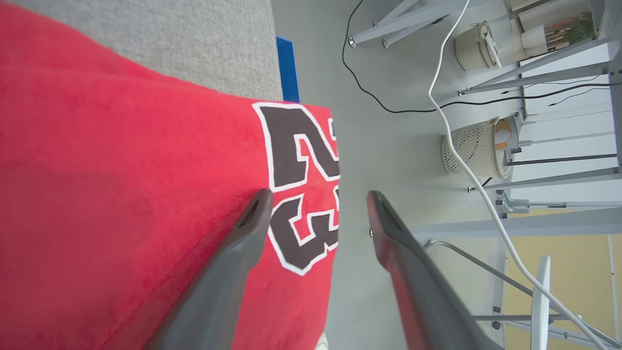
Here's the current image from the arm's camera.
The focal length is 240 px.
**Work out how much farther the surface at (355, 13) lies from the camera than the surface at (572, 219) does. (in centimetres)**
52.5

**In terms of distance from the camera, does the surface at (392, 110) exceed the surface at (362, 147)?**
Yes

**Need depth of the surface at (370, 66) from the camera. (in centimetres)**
101.8

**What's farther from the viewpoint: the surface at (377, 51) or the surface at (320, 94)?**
surface at (377, 51)

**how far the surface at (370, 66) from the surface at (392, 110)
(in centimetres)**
21.5

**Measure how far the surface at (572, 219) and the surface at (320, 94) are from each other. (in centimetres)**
71.2

